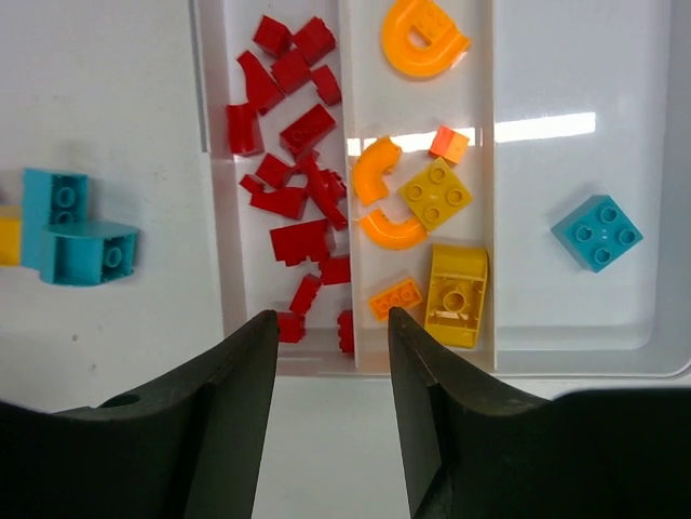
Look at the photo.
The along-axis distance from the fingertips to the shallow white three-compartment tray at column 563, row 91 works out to 15.2 cm.
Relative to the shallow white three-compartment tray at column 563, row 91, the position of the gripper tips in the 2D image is lower.
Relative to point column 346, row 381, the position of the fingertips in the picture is higher.
